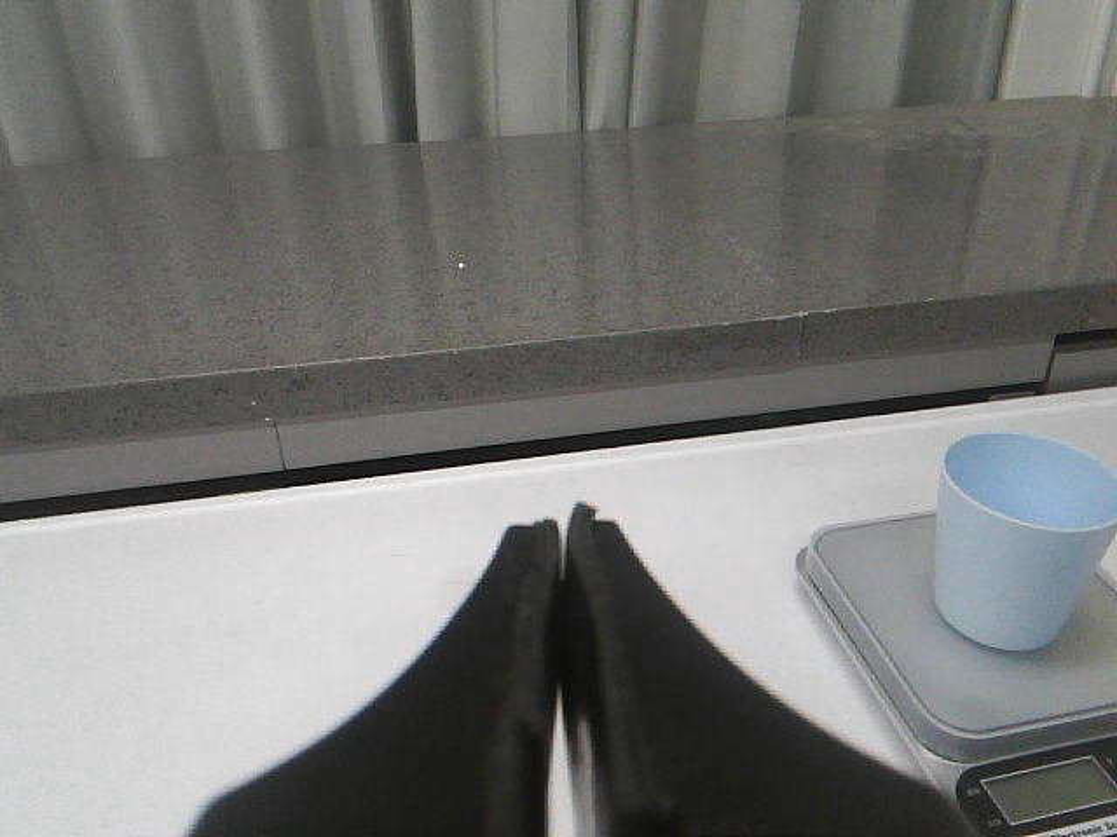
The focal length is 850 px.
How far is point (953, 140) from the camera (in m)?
1.036
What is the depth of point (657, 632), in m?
0.087
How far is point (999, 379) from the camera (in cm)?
68.2
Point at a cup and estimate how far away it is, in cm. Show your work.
Pixel: (1034, 562)
Opposite edges: (1017, 648), (1033, 436)
Span in the image = sqrt((1033 - 1017)^2 + (648 - 436)^2) = 213 px
Actual span: about 9.9 cm
Distance = focal length * actual span / span in the image = 850 * 9.9 / 213 = 39.5 cm
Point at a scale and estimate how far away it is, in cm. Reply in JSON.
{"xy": [1009, 731], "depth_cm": 37.0}
